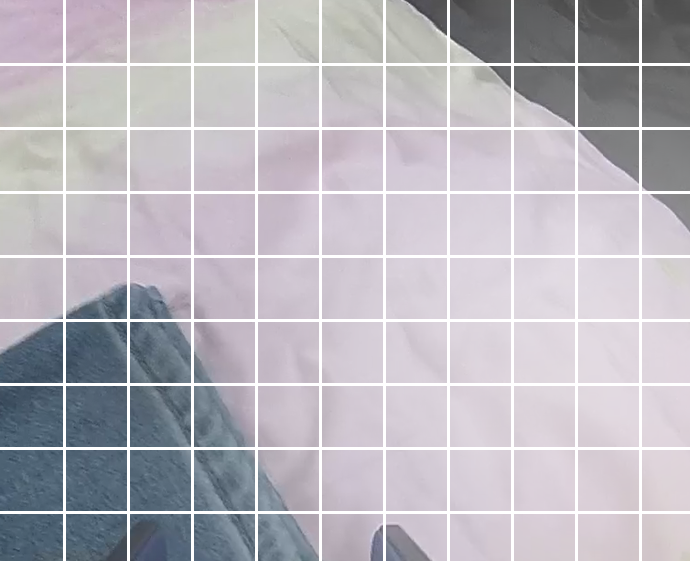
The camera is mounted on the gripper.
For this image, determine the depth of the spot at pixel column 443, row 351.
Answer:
27.1 cm
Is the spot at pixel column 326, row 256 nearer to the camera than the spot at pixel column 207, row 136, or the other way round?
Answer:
the spot at pixel column 326, row 256
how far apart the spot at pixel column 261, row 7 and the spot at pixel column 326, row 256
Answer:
25.1 cm
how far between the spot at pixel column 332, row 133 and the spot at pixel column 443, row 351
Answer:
13.5 cm
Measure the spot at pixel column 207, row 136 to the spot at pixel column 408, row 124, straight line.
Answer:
10.6 cm
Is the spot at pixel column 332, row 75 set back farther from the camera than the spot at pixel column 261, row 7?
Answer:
no
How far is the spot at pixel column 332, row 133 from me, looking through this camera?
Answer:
34.6 cm
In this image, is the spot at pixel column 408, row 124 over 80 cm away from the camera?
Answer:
no
